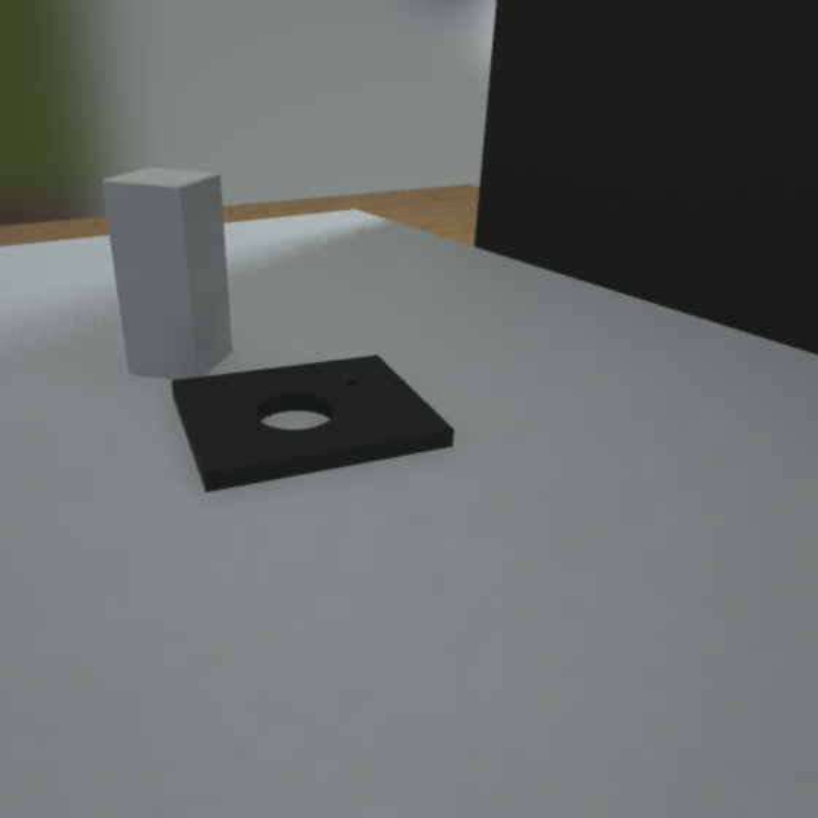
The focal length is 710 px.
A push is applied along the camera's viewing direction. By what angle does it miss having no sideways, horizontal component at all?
63°

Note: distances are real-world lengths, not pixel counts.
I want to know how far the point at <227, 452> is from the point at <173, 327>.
0.098 metres

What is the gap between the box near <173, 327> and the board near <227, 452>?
0.012 metres

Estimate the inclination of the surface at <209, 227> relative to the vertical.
0°

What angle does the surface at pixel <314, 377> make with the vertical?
90°

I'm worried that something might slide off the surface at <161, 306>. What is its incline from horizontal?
90°

